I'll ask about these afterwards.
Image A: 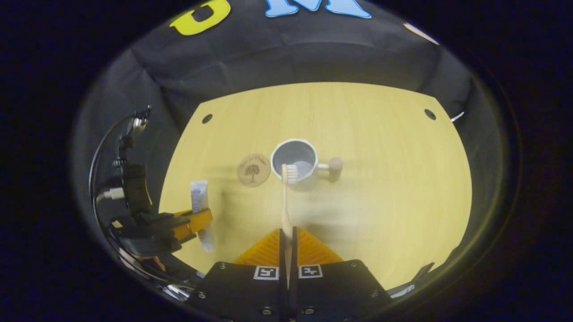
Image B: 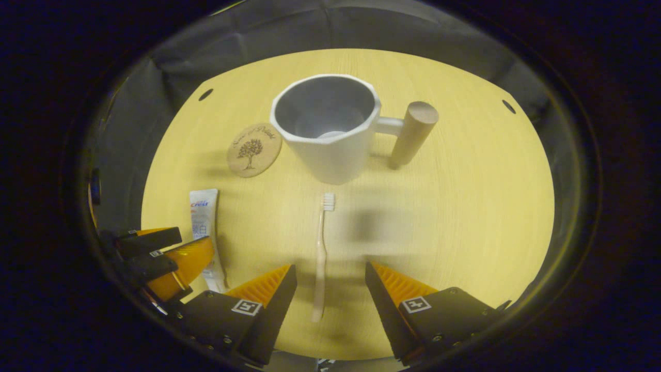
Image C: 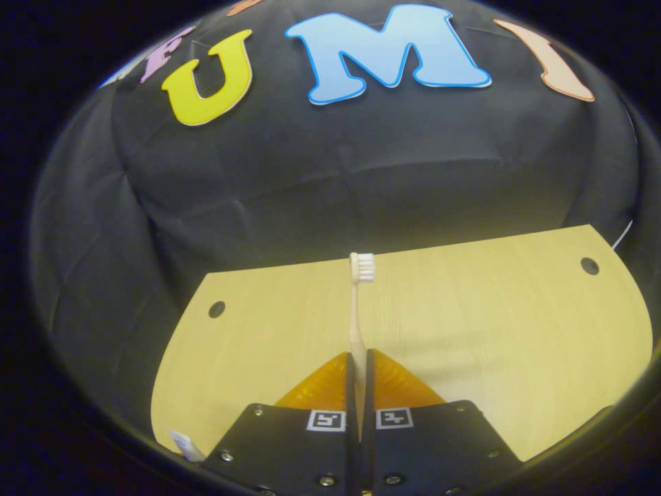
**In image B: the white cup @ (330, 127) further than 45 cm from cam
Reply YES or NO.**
NO

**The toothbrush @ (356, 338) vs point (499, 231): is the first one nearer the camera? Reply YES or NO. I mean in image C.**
YES

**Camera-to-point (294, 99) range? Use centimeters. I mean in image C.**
39.2 cm

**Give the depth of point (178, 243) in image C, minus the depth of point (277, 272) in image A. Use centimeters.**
73.0 cm

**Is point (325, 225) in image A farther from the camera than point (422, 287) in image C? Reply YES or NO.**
NO

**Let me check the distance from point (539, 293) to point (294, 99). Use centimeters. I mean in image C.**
67.1 cm

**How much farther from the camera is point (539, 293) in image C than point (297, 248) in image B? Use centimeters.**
6.9 cm

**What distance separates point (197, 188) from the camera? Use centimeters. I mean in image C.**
60.9 cm

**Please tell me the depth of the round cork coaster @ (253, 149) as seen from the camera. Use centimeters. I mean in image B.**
21.4 cm

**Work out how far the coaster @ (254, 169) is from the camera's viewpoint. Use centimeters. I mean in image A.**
34.7 cm

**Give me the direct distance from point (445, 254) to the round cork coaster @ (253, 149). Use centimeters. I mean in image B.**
29.7 cm

